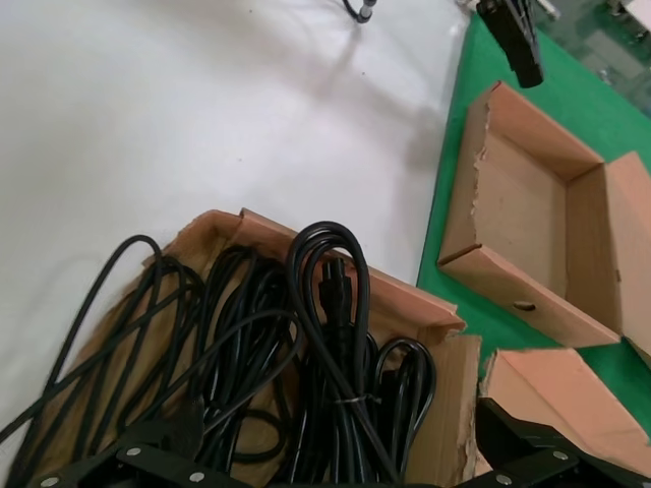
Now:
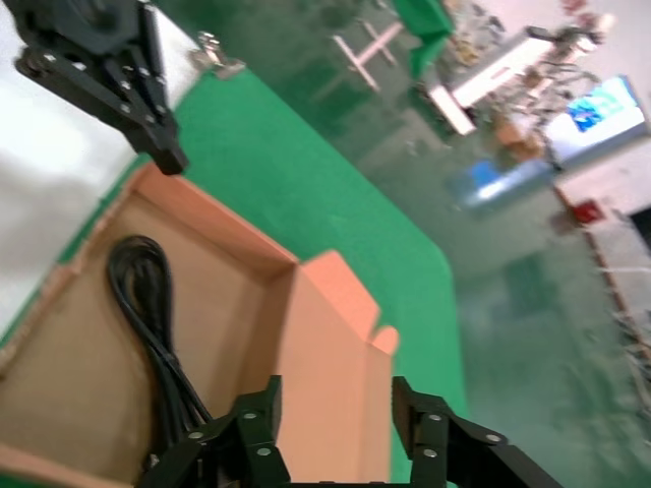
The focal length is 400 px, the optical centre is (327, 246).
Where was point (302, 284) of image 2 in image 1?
[611, 182]
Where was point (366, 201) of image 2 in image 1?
[626, 117]
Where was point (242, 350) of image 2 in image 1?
[564, 234]
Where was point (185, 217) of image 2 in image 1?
[509, 129]
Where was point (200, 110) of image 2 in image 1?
[486, 45]
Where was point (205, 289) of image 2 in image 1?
[530, 186]
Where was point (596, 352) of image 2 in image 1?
out of view
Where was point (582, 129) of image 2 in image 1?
out of view
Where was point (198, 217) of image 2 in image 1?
[521, 127]
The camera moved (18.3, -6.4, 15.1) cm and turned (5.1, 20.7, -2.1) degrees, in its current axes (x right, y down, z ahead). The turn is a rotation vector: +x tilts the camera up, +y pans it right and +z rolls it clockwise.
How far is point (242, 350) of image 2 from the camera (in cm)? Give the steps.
Same point in image 1: (564, 234)
Lens distortion: small
Corrected for the turn = (564, 234) rotated by (-5.1, -20.7, 2.1) degrees = (397, 274)
Parallax in x = 397 - 242 = 155 px
Pixels from centre = 397 - 327 = 70 px
Depth = (focal length * move right - pixels from centre * move ahead) / parallax = (400 * 18.3 - 70 * 15.1) / 155 = (7320 - 1057) / 155 = 6263 / 155 = 40.4 cm
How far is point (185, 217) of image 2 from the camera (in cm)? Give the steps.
Same point in image 1: (509, 129)
Lens distortion: small
Corrected for the turn = (509, 129) rotated by (-5.1, -20.7, 2.1) degrees = (354, 179)
Parallax in x = 354 - 185 = 169 px
Pixels from centre = 354 - 327 = 27 px
Depth = (focal length * move right - pixels from centre * move ahead) / parallax = (400 * 18.3 - 27 * 15.1) / 169 = (7320 - 407.7) / 169 = 6912.3 / 169 = 40.9 cm
